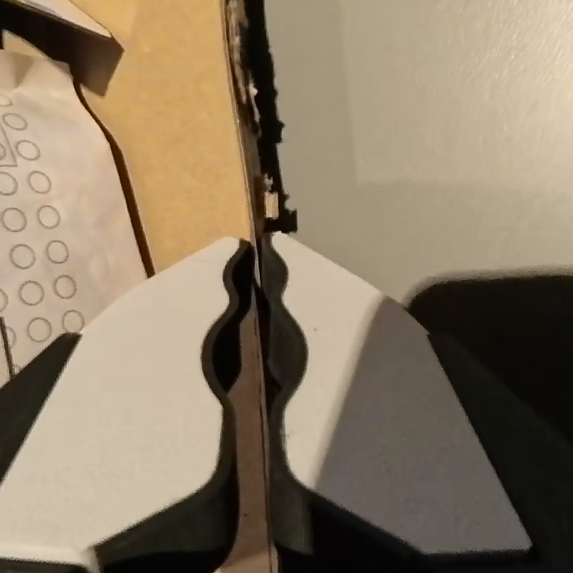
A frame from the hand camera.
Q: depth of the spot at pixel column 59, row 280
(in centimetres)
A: about 13.4 centimetres
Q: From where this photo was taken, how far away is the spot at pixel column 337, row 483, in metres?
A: about 0.071 metres
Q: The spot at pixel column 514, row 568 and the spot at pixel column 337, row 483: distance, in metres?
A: about 0.021 metres
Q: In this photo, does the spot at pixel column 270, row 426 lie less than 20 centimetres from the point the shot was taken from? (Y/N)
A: Y
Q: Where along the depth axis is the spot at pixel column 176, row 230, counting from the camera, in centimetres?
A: about 15.8 centimetres
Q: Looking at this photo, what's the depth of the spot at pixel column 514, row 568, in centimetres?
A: about 6.3 centimetres
